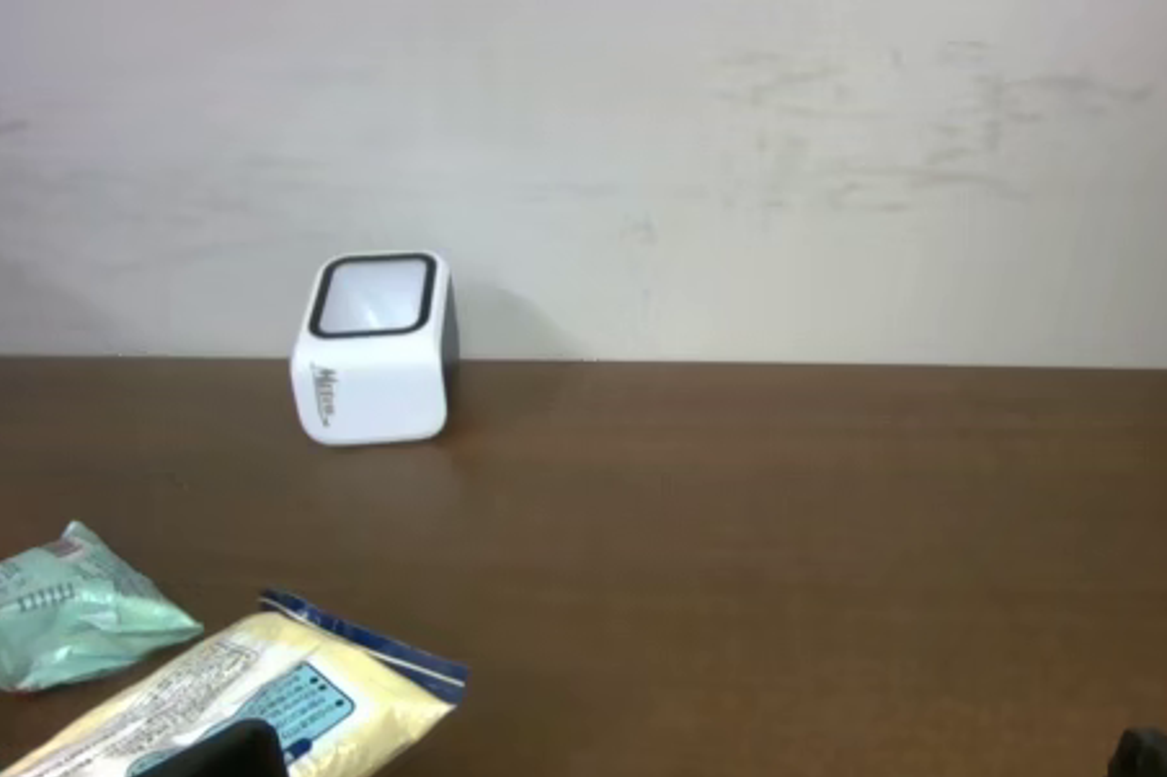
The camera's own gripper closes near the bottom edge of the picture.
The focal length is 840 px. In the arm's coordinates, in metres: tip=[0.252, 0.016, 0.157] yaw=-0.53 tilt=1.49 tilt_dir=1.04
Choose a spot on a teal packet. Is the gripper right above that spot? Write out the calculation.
Teal packet: pixel (55, 615)
Where the gripper would land: below the image
Gap right in the image ≈ -0.267 m
Gap up in the image ≈ 0.200 m
Image right, in the arm's axes = (cos(yaw), sin(yaw)) = (cos(-0.53), sin(-0.53)) = (0.863, -0.506)
Image up, in the arm's axes = (-sin(yaw), cos(yaw)) = (0.506, 0.863)
Move = gap right * image right + gap up * image up = -0.267 * (0.863, -0.506) + 0.200 * (0.506, 0.863) = (-0.129, 0.308) m
New position = tip + move = (0.252, 0.016) + (-0.129, 0.308) = (0.123, 0.324) m
Length of the move = sqrt((-0.129)^2 + 0.308^2) = 0.334 m
Lined up (within 0.02 m)? 0.334 >= 0.02, so no
